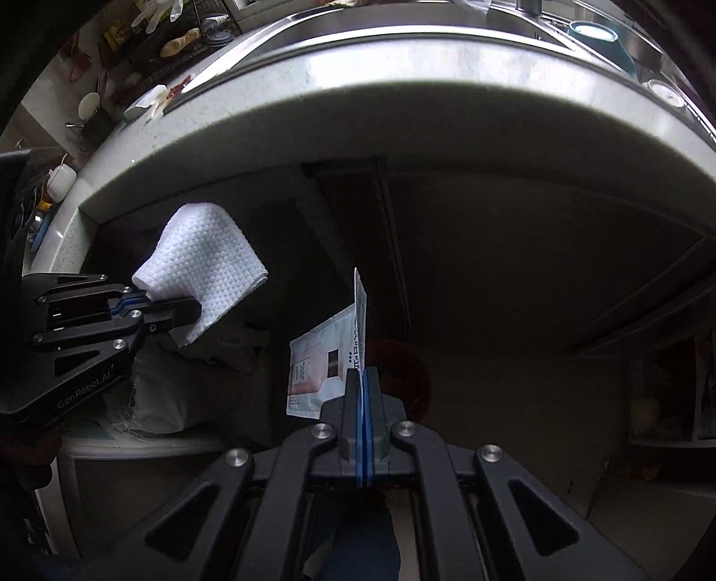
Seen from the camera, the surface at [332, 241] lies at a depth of 258 millimetres.
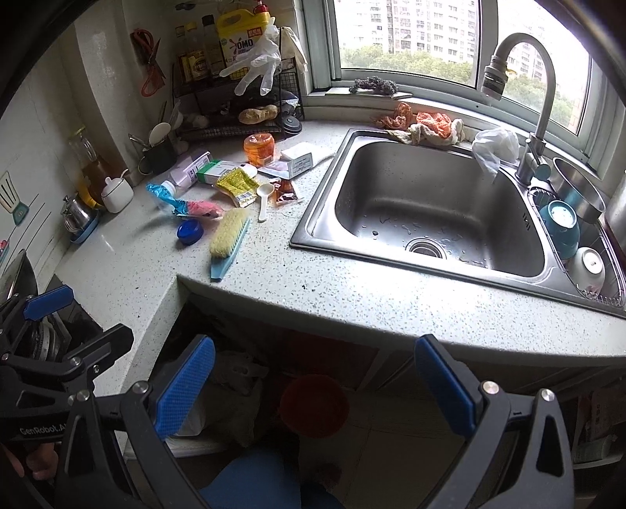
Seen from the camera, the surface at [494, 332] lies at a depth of 208 millimetres.
